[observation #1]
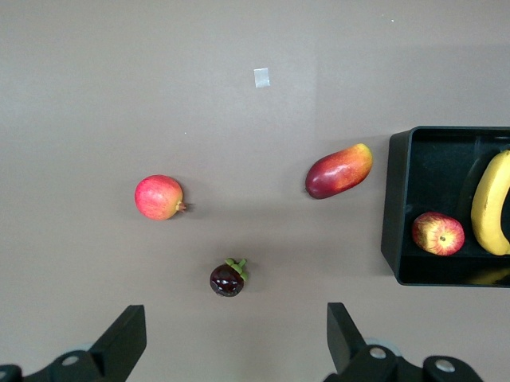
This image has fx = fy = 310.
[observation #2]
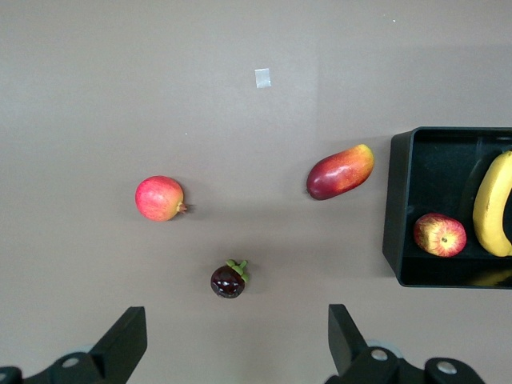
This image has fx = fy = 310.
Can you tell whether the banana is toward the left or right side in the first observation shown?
right
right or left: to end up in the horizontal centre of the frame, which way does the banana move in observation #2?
left
